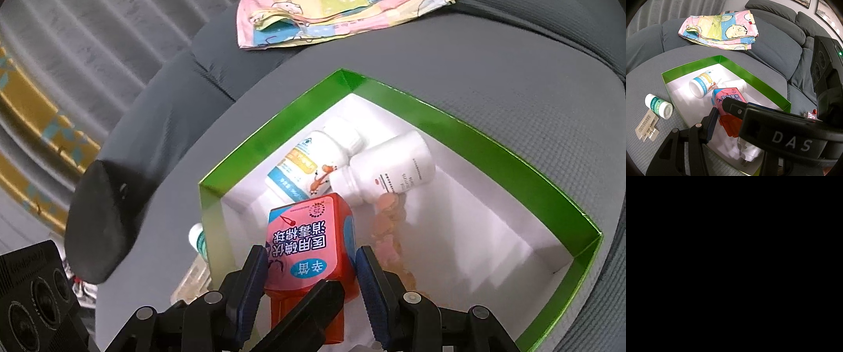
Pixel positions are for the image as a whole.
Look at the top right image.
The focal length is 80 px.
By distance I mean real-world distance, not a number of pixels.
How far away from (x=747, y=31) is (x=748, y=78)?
0.452m

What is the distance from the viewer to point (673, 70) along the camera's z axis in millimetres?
153

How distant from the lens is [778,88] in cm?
36.4

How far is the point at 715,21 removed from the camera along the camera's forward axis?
1.688 feet

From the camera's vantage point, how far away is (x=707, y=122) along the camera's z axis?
0.084m

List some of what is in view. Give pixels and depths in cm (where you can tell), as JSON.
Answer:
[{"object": "folded cartoon-print cloth", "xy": [719, 31], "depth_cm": 52.7}, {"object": "white plug", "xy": [748, 153], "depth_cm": 11.0}, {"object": "pink box", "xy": [729, 92], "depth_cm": 15.4}, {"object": "green-labelled bottle", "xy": [658, 107]}, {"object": "barcode", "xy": [646, 126]}, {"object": "green box", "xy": [691, 67], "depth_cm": 19.8}]

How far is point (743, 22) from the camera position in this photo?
479 millimetres

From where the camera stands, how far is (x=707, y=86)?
19.0 centimetres

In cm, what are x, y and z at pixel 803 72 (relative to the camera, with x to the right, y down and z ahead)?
(50.9, -12.6, 44.9)

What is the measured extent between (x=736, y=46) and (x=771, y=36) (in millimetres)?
281

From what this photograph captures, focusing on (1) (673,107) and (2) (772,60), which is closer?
(1) (673,107)

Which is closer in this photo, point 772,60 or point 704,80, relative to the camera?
point 704,80

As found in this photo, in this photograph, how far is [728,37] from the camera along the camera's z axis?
52.4 centimetres

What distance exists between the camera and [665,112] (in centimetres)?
12.4

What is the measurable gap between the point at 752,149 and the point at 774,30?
2.422 ft

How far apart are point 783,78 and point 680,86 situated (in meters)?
0.568

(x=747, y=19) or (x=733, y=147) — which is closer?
(x=733, y=147)

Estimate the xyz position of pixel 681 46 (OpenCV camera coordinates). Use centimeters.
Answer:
(-35.0, -28.2, 41.9)
